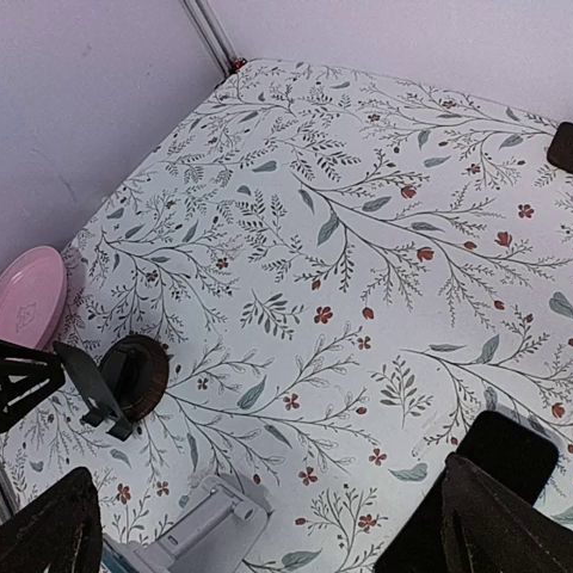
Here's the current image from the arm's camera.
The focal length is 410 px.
Right now, the black phone near <511, 453> is 22.4 centimeters from the gripper tips.
